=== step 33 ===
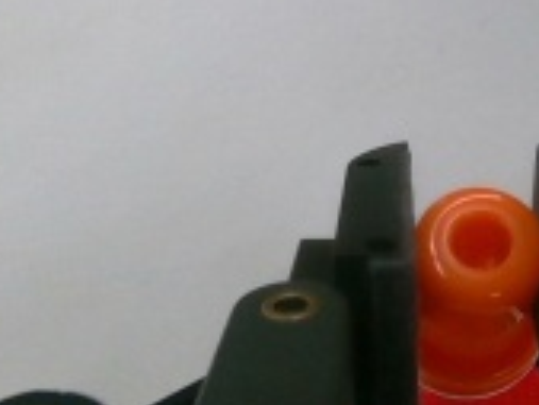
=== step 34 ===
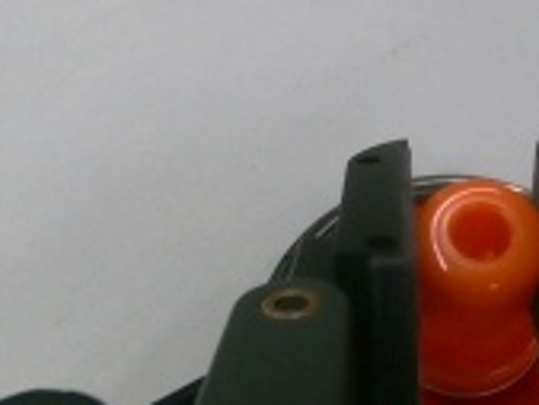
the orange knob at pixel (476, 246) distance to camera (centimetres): 9.4
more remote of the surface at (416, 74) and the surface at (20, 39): surface at (20, 39)
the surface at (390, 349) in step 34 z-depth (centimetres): 7.4
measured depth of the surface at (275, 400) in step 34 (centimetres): 5.8
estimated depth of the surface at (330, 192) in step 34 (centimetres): 14.5
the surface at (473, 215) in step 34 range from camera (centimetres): 9.3
